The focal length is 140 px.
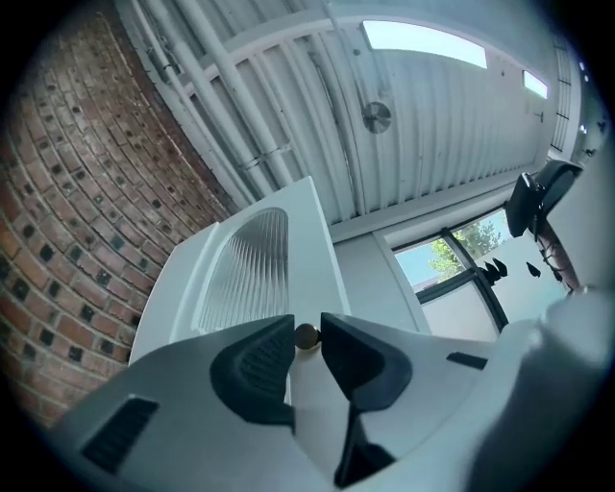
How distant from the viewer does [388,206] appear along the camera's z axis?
5.564 ft

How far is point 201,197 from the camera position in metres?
0.754

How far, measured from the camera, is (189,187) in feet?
2.213

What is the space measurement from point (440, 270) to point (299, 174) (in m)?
1.989

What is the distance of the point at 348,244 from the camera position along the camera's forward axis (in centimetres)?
170.1

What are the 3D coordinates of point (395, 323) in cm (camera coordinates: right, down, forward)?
(71.9, 66.1, 100.3)

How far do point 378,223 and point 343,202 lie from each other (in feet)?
1.569

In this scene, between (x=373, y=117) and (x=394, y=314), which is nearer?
(x=373, y=117)

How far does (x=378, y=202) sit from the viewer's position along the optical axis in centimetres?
166.9

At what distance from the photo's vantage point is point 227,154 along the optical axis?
0.842m

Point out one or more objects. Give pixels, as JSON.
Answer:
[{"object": "small brass knob", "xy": [306, 335]}, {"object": "cabinet door", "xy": [252, 274]}]

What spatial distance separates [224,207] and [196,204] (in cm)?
26.0

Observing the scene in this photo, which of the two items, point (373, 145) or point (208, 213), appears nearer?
point (208, 213)

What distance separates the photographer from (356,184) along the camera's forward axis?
1480mm

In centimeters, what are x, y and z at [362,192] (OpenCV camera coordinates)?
(62.5, -58.1, 155.4)

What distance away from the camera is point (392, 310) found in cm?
107.5

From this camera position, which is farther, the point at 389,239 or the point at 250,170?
the point at 389,239

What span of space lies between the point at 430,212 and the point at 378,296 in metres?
1.307
